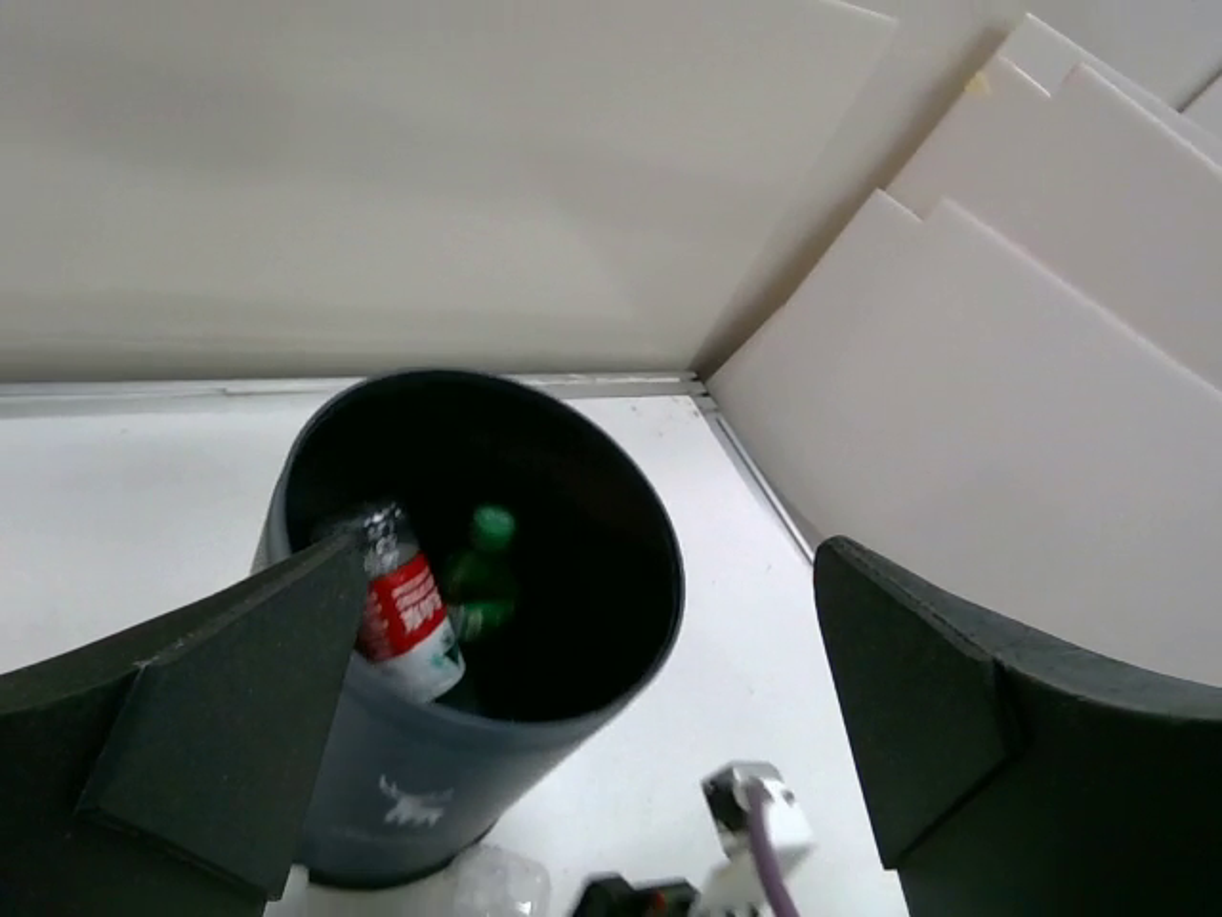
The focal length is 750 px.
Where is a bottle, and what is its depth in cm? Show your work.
Location: (478, 583)
Edge pixels: (443, 573), (512, 573)
Size in the image = 512 - 443 = 69 px
Physical size: about 4.8 cm
Distance from the camera = focal length * physical size / size in the image = 750 * 4.8 / 69 = 52.2 cm
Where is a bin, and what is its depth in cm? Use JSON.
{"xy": [417, 778], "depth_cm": 35.0}
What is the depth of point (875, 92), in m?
0.801
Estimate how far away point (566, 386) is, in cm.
90.9
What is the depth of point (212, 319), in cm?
64.3
